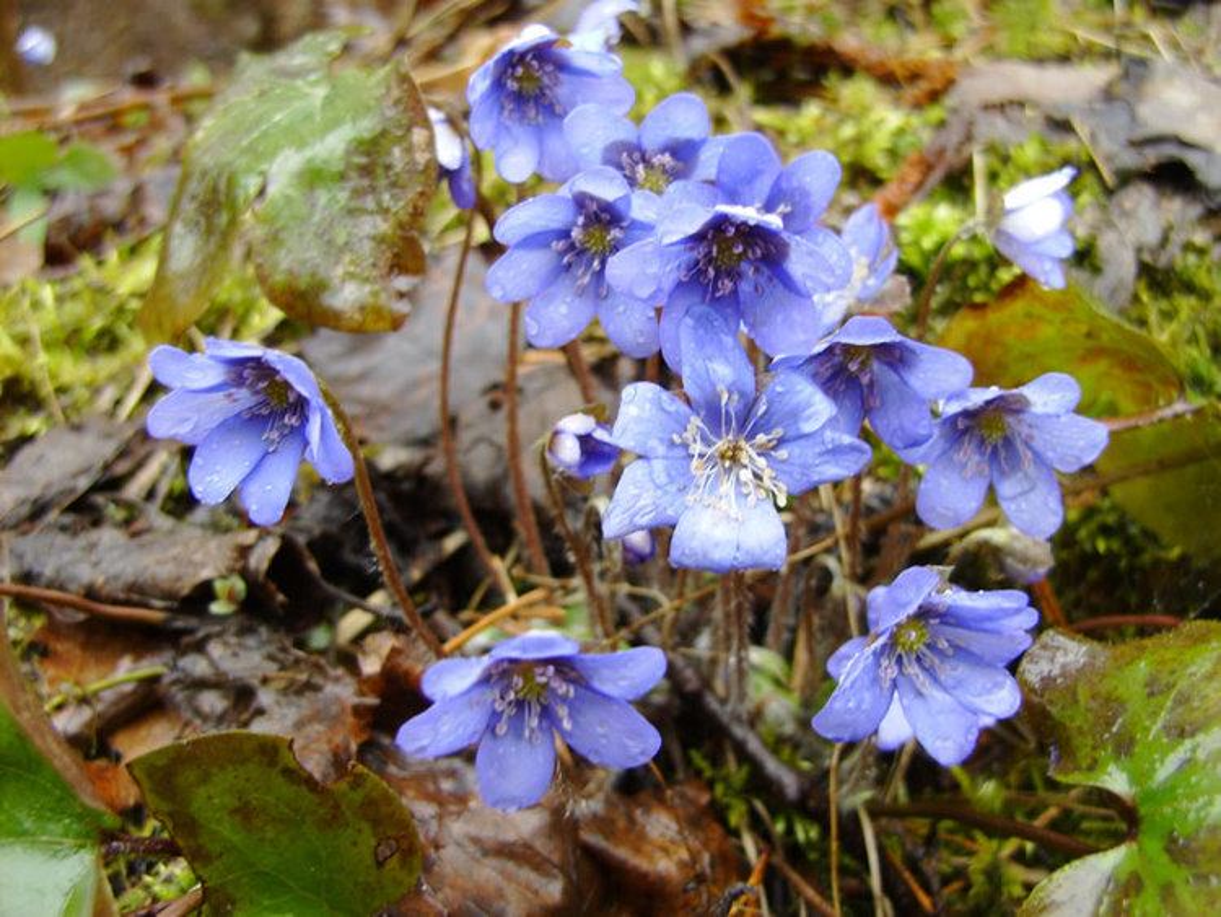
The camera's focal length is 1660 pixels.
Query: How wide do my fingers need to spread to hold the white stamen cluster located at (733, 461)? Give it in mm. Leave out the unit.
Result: 12
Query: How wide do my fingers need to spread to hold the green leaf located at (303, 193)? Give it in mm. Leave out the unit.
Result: 45
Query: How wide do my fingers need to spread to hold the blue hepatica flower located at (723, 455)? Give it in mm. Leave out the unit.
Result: 25
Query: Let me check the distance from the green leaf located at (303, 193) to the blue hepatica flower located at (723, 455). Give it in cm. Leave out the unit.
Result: 6
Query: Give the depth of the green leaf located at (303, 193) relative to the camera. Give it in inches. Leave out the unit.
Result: 8
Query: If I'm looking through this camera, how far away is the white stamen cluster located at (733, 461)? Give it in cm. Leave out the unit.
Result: 18
